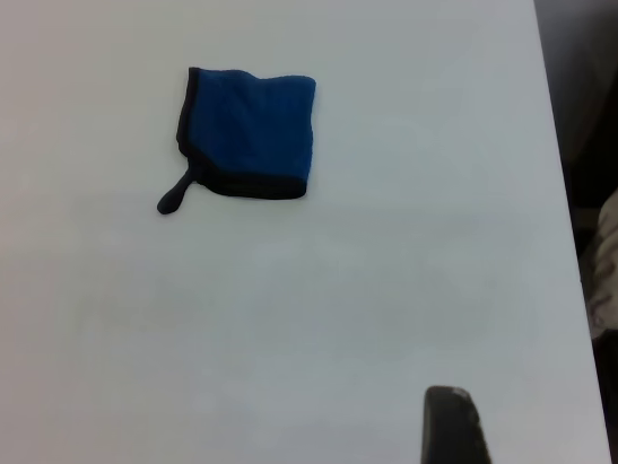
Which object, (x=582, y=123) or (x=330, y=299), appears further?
(x=582, y=123)

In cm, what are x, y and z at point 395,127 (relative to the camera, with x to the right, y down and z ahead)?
(7.3, -8.8, 57.7)

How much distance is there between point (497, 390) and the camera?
18.52 inches

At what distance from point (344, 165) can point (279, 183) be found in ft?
0.19

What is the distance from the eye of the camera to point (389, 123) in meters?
0.58

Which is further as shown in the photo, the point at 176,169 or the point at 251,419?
the point at 176,169

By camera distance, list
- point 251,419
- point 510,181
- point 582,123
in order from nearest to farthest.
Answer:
point 251,419
point 510,181
point 582,123

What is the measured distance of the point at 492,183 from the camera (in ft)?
1.81

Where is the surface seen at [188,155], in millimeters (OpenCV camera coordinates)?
(-97, -62, 555)

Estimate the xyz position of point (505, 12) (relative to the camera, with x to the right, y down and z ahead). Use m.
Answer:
(0.182, -0.203, 0.641)

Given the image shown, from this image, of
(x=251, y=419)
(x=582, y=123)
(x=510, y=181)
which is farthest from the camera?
(x=582, y=123)

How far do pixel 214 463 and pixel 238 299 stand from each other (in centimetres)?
11.5

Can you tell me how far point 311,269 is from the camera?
1.682 feet

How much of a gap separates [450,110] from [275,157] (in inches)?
6.24

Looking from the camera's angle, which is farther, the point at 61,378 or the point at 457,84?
the point at 457,84

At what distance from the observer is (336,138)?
22.45 inches

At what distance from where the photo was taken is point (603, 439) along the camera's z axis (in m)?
0.46

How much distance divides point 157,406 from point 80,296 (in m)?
0.10

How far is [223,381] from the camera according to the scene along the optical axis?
0.47 metres

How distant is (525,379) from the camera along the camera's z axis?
47.4 centimetres

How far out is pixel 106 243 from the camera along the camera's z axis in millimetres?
520

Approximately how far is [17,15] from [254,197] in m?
0.29

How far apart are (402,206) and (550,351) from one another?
154 mm
